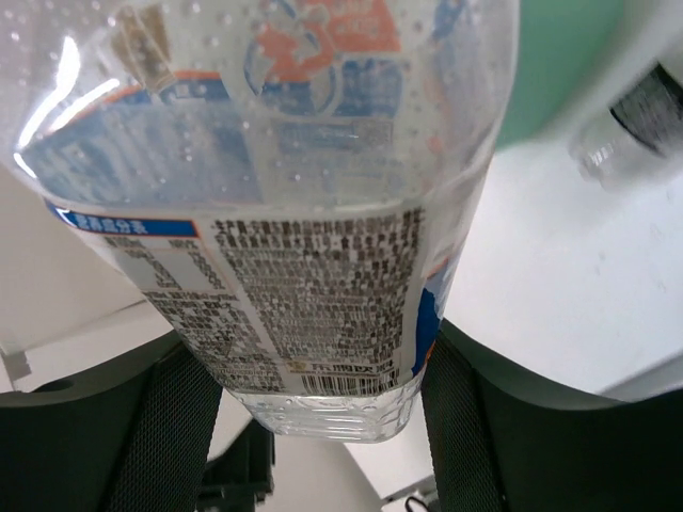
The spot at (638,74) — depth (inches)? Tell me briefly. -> Along the camera's viewing axis, the spot at (638,74) is 13.1 inches out.
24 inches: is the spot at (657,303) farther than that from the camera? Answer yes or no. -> No
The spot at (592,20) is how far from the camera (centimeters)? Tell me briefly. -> Seen from the camera, the spot at (592,20) lies at a depth of 30.7 centimeters.
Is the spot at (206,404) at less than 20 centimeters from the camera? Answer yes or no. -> Yes
